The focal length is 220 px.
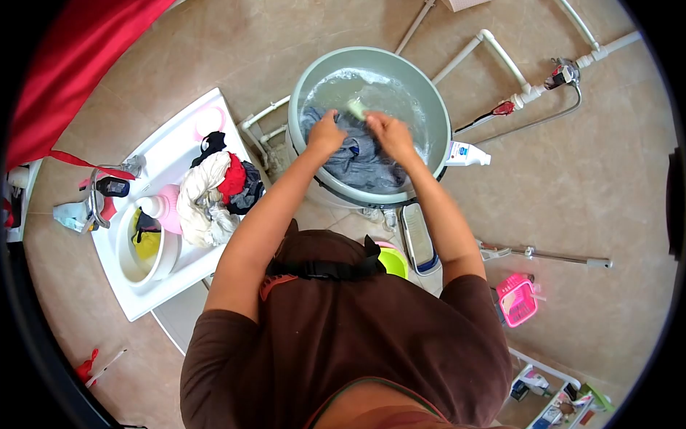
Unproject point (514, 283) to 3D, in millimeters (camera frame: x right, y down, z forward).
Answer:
(865, 362, 843)

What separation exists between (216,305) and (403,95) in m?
0.665

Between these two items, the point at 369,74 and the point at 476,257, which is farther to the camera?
the point at 369,74

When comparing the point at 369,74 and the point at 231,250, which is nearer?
the point at 231,250

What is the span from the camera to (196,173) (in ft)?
1.568

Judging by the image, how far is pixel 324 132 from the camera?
1.309 feet

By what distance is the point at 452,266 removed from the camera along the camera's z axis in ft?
1.242

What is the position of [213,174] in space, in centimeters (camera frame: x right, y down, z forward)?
(-34.3, -10.2, 51.0)

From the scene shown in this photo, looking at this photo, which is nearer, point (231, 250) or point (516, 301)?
point (231, 250)

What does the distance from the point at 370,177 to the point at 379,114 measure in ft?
0.529

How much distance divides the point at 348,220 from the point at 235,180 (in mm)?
973

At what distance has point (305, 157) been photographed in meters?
0.376

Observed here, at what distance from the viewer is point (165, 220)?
49.8 centimetres

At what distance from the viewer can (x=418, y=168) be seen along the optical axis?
396 millimetres

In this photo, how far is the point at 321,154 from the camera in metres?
0.384

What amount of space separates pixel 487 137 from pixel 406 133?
61.0 cm

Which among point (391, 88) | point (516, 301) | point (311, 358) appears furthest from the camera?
point (516, 301)

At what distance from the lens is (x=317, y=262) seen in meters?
0.379

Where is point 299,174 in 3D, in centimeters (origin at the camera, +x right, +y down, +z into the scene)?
(-7.3, -6.7, 36.8)

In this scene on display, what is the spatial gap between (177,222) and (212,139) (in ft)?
0.851

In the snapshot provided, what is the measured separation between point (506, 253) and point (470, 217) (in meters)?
0.329

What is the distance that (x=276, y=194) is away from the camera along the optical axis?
0.348 metres

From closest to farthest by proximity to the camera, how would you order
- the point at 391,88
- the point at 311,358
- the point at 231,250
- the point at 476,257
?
the point at 311,358
the point at 231,250
the point at 476,257
the point at 391,88
